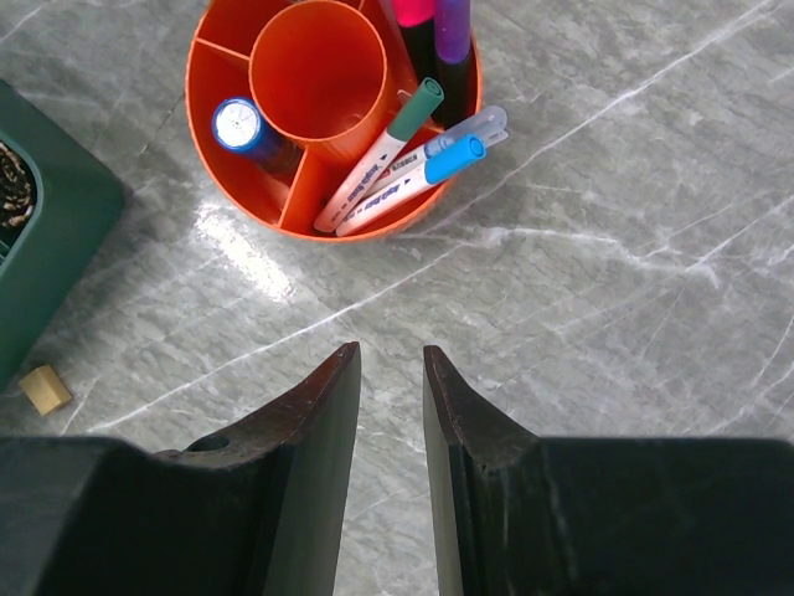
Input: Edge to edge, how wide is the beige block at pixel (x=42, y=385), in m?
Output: Maybe 0.025 m.
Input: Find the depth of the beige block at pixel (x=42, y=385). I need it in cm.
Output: It's roughly 37.4 cm from the lens.
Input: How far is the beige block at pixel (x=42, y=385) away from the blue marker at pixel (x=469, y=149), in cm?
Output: Around 37.4 cm, point to point.
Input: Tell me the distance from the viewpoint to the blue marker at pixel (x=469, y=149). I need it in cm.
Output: That's 21.5 cm.
